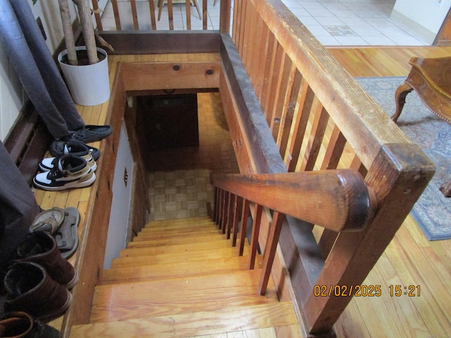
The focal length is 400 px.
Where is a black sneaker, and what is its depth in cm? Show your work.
Position in the image: (66, 174)
Opposite edges: (33, 182), (91, 169)
Apparent size = sqrt((91 - 33)^2 + (182 - 169)^2) = 59 px
True size ≈ 29.3 cm
Distance from the camera = focal length * true size / apparent size = 400 * 29.3 / 59 = 198.6 cm
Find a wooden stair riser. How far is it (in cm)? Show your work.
Position in the image: (178, 295)
Opposite edges: (92, 305), (273, 286)
Apparent size = sqrt((273 - 92)^2 + (305 - 286)^2) = 182 px
True size ≈ 82.5 cm
Distance from the camera = focal length * true size / apparent size = 400 * 82.5 / 182 = 181.3 cm
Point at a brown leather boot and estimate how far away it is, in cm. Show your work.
Position in the image: (34, 292)
Opposite edges: (6, 274), (65, 310)
Apparent size = sqrt((65 - 6)^2 + (310 - 274)^2) = 69 px
True size ≈ 25.2 cm
Distance from the camera = focal length * true size / apparent size = 400 * 25.2 / 69 = 146.1 cm
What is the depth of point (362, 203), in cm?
92.7
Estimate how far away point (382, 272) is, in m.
1.923
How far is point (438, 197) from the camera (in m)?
2.367
